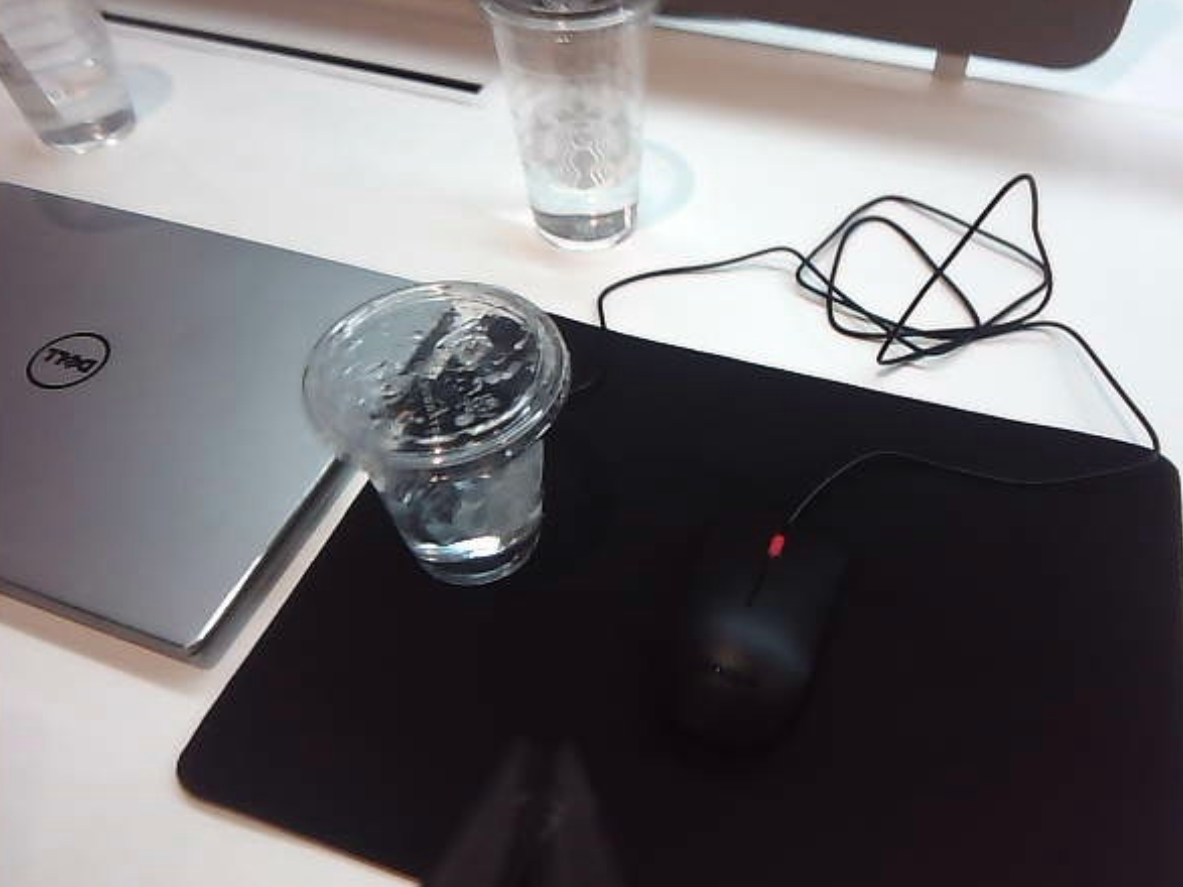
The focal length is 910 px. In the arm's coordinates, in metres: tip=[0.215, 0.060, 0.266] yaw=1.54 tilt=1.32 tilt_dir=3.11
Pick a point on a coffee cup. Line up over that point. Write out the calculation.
Coffee cup: pixel (446, 440)
Spot straight below the gripper: below the picture
Error right in the picture ~ -0.057 m
Error up in the picture ~ 0.177 m
Picture right, in the arm's axes = (cos(yaw), sin(yaw)) = (cos(1.54), sin(1.54)) = (0.031, 1.000)
Picture up, in the arm's axes = (-sin(yaw), cos(yaw)) = (-1.000, 0.031)
Move = error right * picture right + error up * picture up = -0.057 * (0.031, 1.000) + 0.177 * (-1.000, 0.031) = (-0.179, -0.052) m
Goal = tip + move = (0.215, 0.060) + (-0.179, -0.052) = (0.036, 0.008) m
Length of the move = sqrt((-0.179)**2 + (-0.052)**2) = 0.186 m
Lined up to begin with (within 0.02 m)? 0.186 >= 0.02, so no
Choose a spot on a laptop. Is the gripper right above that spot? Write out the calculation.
Laptop: pixel (142, 410)
Spot straight below the gripper: below the picture
Error right in the picture ~ -0.234 m
Error up in the picture ~ 0.275 m
Picture right, in the arm's axes = (cos(yaw), sin(yaw)) = (cos(1.54), sin(1.54)) = (0.031, 1.000)
Picture up, in the arm's axes = (-sin(yaw), cos(yaw)) = (-1.000, 0.031)
Move = error right * picture right + error up * picture up = -0.234 * (0.031, 1.000) + 0.275 * (-1.000, 0.031) = (-0.282, -0.225) m
Goal = tip + move = (0.215, 0.060) + (-0.282, -0.225) = (-0.067, -0.165) m
Length of the move = sqrt((-0.282)**2 + (-0.225)**2) = 0.361 m
Lined up (within 0.02 m)? 0.361 >= 0.02, so no
